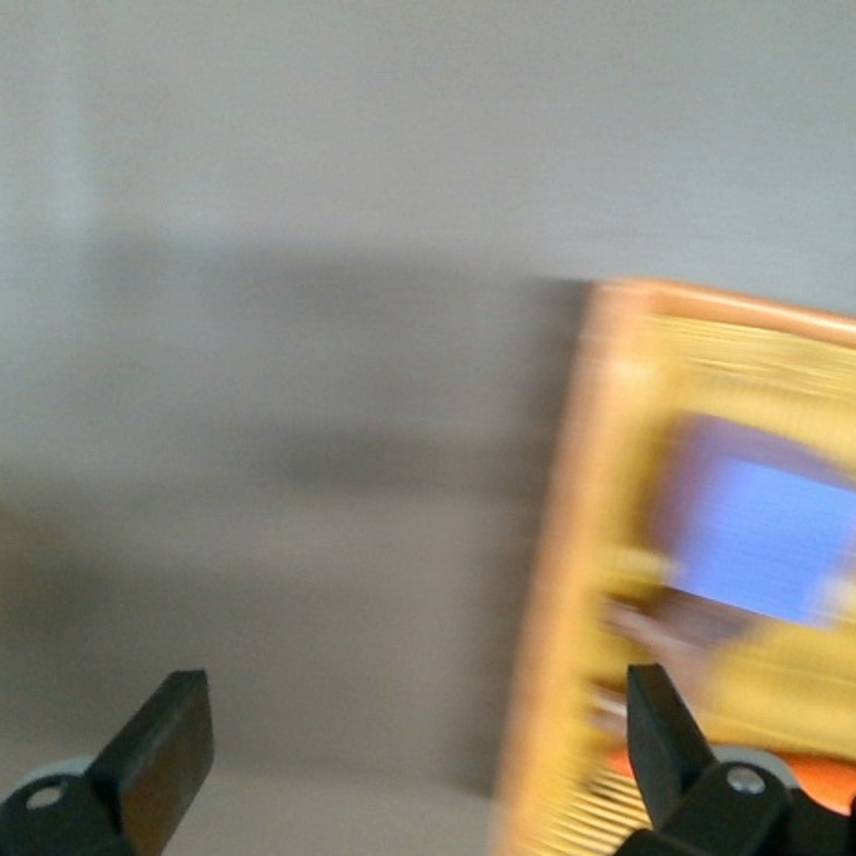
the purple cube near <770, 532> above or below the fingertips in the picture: above
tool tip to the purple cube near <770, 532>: 17.4 cm
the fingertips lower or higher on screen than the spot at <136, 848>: higher
